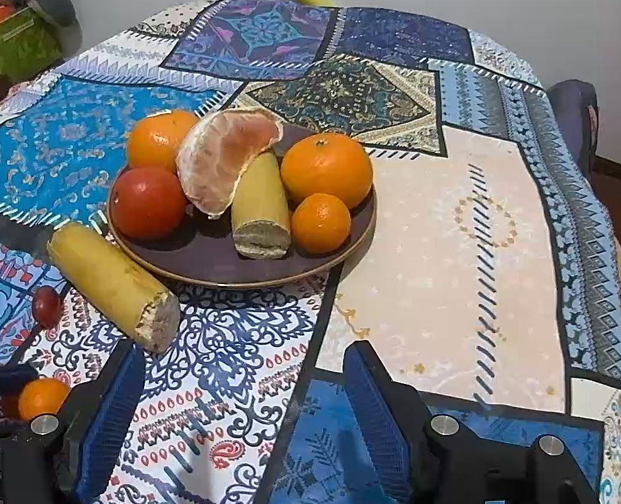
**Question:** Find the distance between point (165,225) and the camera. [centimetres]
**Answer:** About 22.3 cm.

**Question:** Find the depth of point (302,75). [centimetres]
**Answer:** Roughly 44.1 cm.

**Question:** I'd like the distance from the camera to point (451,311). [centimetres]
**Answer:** About 23.2 cm from the camera.

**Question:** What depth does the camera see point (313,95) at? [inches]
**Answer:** About 15.3 in from the camera.

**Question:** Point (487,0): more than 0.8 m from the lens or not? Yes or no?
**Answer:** Yes.

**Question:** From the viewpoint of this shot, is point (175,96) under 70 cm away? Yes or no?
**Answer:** Yes.

